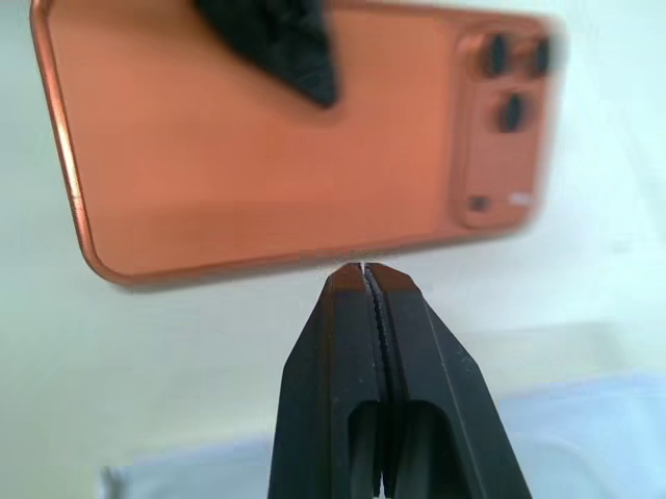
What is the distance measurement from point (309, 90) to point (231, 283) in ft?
0.215

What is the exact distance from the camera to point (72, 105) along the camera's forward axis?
0.109m

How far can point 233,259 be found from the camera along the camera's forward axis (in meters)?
0.132

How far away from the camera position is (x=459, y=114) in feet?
0.506

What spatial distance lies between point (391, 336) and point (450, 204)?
0.108 metres

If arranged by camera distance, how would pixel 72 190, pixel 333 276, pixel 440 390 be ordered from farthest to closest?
pixel 72 190
pixel 333 276
pixel 440 390

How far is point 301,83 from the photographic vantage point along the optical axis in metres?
0.123

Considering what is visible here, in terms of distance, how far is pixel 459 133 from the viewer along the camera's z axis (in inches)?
6.16

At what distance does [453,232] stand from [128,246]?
11.9 centimetres

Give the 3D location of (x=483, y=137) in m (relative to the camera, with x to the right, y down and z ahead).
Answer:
(0.061, -0.044, 0.161)

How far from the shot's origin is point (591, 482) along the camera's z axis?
14.8cm

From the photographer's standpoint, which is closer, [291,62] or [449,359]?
[449,359]

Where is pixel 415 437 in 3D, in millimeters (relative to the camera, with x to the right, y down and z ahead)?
(13, 28, 60)

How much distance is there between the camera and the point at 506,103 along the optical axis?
0.161 meters

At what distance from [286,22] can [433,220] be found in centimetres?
8.8

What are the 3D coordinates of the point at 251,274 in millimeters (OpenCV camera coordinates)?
(-26, 9, 138)

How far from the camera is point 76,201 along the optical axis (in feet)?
0.374

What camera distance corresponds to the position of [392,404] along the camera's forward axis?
0.060m

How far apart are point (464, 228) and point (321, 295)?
0.351ft

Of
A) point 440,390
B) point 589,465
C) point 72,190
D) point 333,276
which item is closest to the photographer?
point 440,390

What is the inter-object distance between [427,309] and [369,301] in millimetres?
10

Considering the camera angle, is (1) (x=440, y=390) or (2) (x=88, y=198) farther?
(2) (x=88, y=198)

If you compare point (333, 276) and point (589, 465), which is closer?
point (333, 276)
